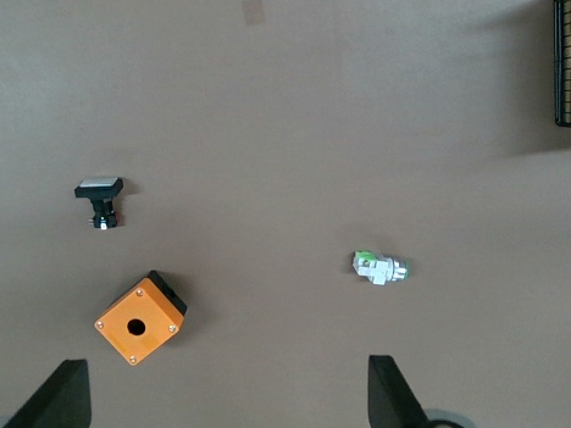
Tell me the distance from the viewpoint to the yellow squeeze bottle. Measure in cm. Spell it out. Not in this picture.
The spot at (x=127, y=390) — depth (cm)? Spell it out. Sixty-five centimetres.
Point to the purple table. No purple table visible.
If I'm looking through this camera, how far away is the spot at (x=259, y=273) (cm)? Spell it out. Sixty-two centimetres.
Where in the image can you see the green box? Not found.
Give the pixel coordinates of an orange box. (x=138, y=317)
